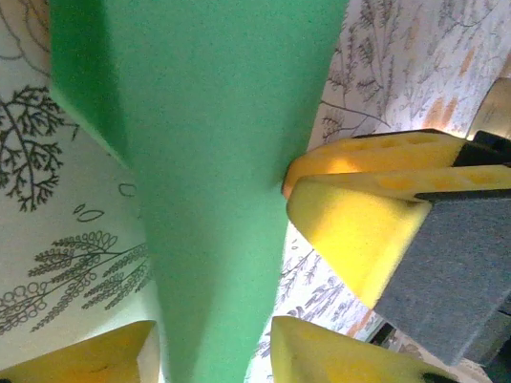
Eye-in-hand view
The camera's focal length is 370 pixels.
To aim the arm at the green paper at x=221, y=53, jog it 0.001 m right and 0.064 m up.
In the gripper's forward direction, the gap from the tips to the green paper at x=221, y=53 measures 0.028 m.
